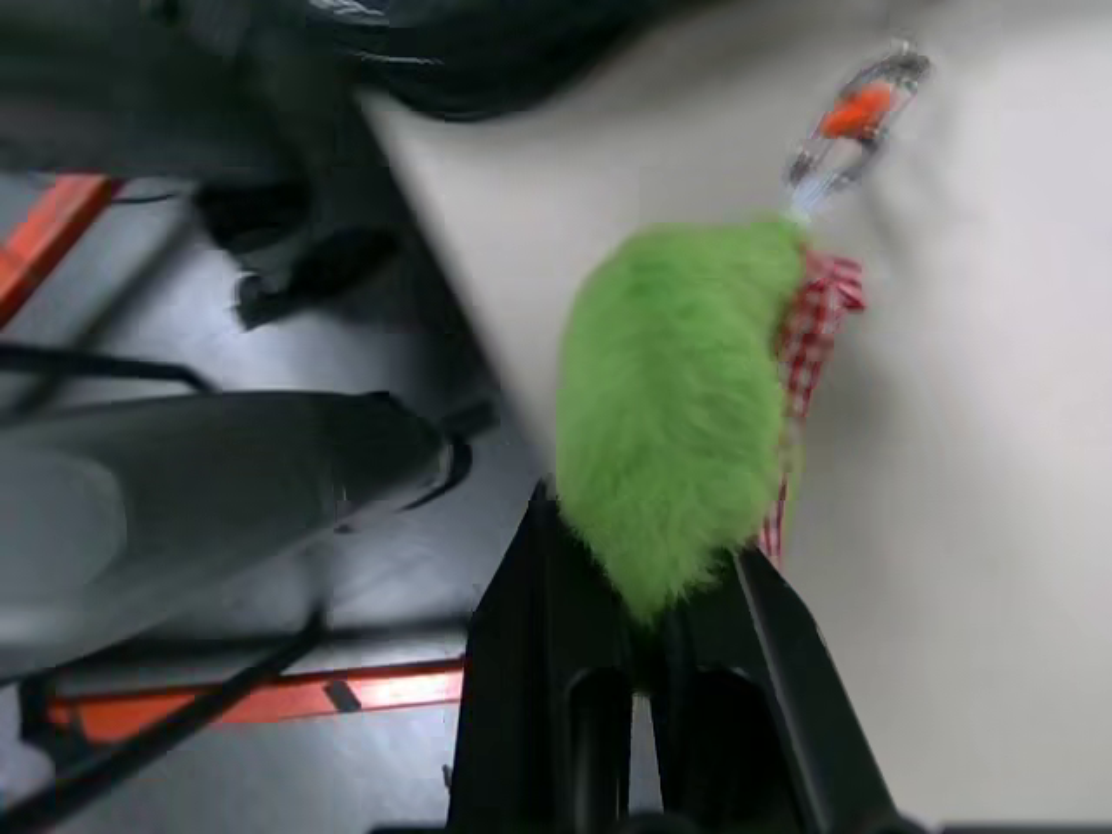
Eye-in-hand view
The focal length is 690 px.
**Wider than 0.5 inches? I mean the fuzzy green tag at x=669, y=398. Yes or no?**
Yes.

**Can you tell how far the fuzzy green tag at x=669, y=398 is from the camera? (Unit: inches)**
About 2.7 inches.

